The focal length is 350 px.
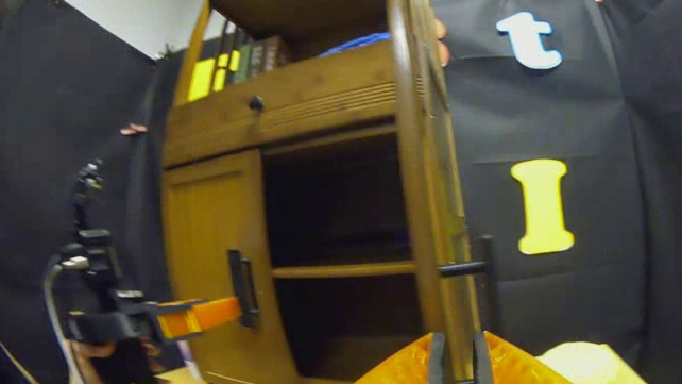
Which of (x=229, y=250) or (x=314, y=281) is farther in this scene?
(x=314, y=281)

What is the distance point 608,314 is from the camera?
0.734 meters

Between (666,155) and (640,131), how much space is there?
15.9 cm

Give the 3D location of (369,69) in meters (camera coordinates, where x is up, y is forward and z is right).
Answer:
(0.209, 0.487, 0.034)

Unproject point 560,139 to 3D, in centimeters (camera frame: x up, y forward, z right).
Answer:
(17.8, 84.5, 64.2)

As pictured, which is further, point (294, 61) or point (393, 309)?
point (294, 61)

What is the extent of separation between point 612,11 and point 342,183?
3.804ft

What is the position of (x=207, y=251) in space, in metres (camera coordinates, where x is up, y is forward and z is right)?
(-0.119, 0.580, -0.249)

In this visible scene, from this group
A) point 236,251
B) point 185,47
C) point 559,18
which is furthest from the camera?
point 185,47

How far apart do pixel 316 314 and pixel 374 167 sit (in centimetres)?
45.4

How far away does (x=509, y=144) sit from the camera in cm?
89.9

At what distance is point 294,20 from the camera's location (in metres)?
0.917

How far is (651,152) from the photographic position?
67.2cm

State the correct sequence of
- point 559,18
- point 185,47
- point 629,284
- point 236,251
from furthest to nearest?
point 185,47, point 559,18, point 629,284, point 236,251

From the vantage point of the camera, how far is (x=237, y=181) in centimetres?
56.5

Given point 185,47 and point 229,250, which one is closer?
point 229,250

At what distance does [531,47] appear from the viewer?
0.895 meters

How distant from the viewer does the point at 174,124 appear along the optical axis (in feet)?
2.183

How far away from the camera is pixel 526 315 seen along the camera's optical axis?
0.834m

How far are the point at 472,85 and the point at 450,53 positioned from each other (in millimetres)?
156

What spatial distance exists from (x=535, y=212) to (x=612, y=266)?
1.054ft

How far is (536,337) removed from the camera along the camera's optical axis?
2.671ft

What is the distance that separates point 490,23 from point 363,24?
45.7cm
